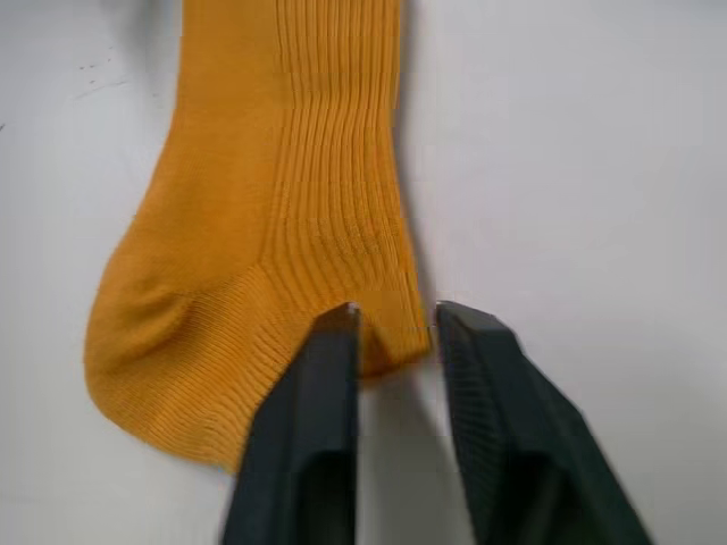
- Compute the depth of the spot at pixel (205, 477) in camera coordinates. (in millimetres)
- 100 millimetres
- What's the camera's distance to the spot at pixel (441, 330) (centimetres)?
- 9.3 centimetres
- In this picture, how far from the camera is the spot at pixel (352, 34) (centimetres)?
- 13.5 centimetres
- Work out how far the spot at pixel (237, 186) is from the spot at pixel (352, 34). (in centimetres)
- 5.9 centimetres
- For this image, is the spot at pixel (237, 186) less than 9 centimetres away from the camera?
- no
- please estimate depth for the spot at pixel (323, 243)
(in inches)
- 4.4 inches
